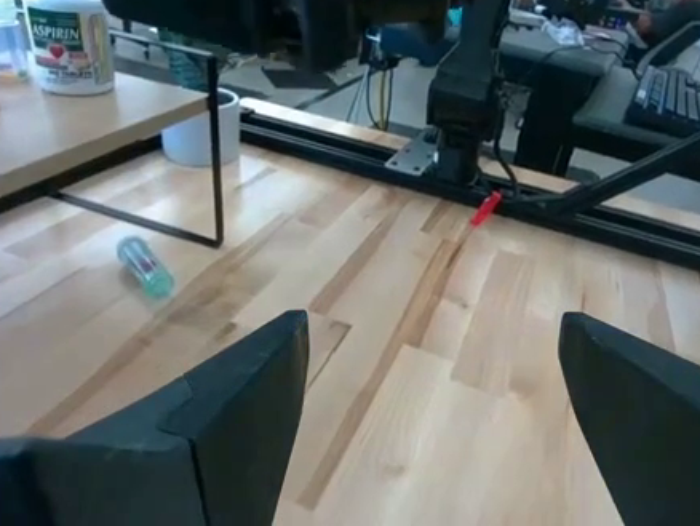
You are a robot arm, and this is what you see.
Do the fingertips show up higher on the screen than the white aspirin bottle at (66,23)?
No.

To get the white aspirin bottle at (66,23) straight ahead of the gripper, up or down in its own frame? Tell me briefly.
It's up.

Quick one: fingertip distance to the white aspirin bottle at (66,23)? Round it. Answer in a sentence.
The distance from the fingertips to the white aspirin bottle at (66,23) is 38 centimeters.

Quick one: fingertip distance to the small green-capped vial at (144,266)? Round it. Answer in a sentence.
The distance from the fingertips to the small green-capped vial at (144,266) is 39 centimeters.

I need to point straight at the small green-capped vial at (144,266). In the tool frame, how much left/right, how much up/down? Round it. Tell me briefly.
It's 22 centimeters to the left and 11 centimeters down.

